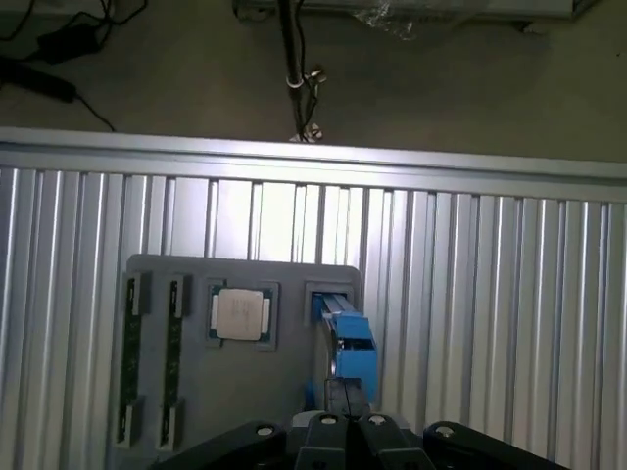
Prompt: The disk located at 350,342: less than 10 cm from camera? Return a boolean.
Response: False

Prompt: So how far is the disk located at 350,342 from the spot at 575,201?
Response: 29.1 cm

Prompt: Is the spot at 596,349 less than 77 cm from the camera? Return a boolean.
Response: True

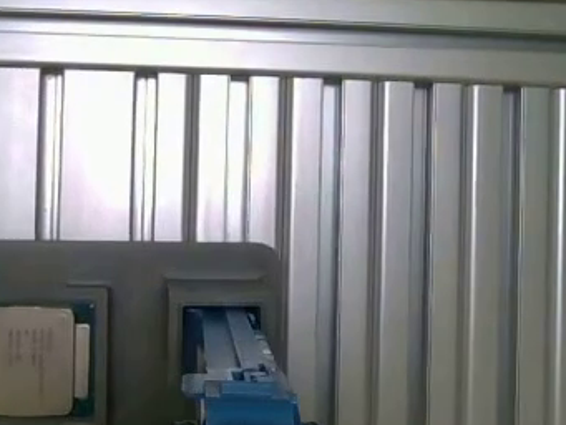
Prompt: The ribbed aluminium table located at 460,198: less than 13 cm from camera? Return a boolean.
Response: False

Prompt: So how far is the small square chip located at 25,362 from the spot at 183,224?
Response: 8.3 cm

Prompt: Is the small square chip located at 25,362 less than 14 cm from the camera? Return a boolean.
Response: False

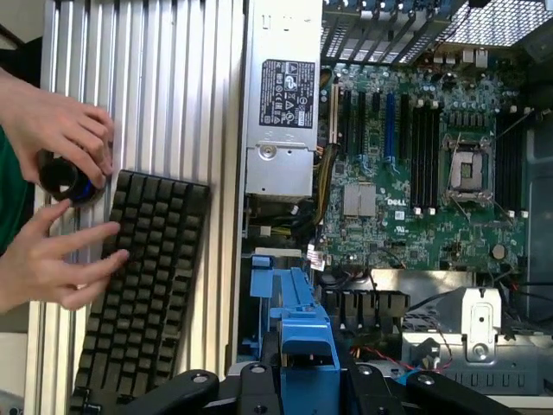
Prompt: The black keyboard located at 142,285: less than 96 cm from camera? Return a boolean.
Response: True

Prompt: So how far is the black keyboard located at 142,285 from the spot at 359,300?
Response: 27.9 cm

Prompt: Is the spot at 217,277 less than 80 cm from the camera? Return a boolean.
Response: True

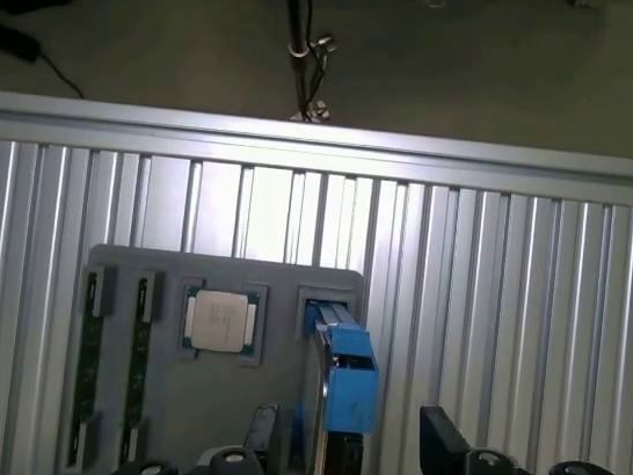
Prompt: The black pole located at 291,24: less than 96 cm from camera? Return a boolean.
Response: True

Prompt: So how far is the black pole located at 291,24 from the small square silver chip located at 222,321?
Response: 30.8 cm

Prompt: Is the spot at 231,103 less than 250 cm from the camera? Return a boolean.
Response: True

